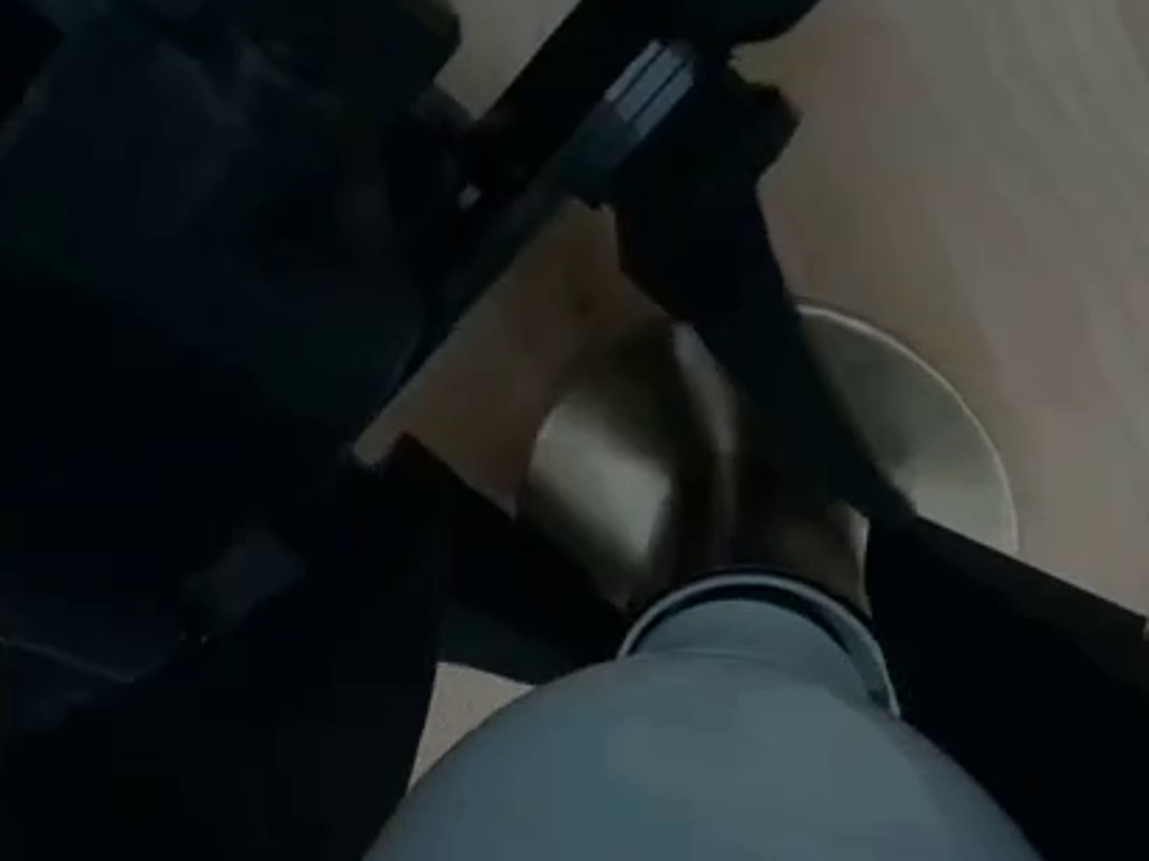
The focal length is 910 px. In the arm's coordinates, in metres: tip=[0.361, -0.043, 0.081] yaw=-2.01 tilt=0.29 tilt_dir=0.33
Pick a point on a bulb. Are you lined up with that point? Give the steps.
Bulb: at (700, 775)
Spot straight below the gripper: (653, 541)
Gap right in the picture: about 0.008 m
Gap up in the picture: about -0.002 m
Picture right, in the arm's axes = (cos(yaw), sin(yaw)) = (cos(-2.01), sin(-2.01)) = (-0.425, -0.905)
Picture up, in the arm's axes = (-sin(yaw), cos(yaw)) = (0.905, -0.425)
Move = gap right * picture right + gap up * picture up = 0.008 * (-0.425, -0.905) + (-0.002) * (0.905, -0.425) = (-0.005, -0.006) m
New position = tip + move = (0.361, -0.043) + (-0.005, -0.006) = (0.356, -0.049) m
Length of the move = sqrt((-0.005)^2 + (-0.006)^2) = 0.008 m
Lined up (within 0.02 m)? 0.008 < 0.02, so yes
